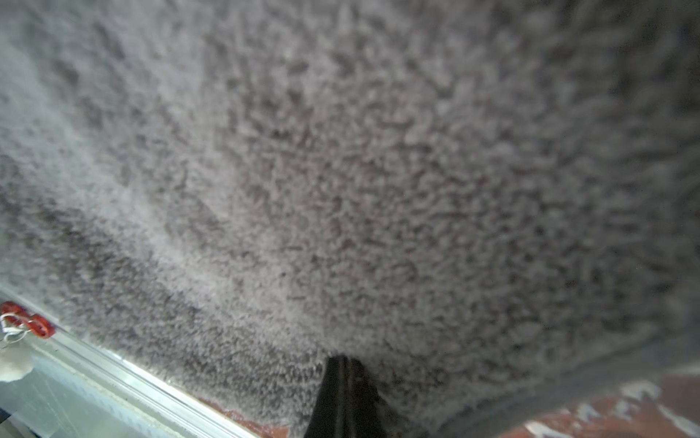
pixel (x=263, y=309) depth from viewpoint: 8.9cm.
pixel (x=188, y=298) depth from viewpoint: 9.5cm.
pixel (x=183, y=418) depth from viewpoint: 20.1cm.
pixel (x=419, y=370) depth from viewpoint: 8.0cm.
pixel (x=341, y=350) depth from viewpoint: 8.7cm.
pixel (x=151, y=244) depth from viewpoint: 8.1cm.
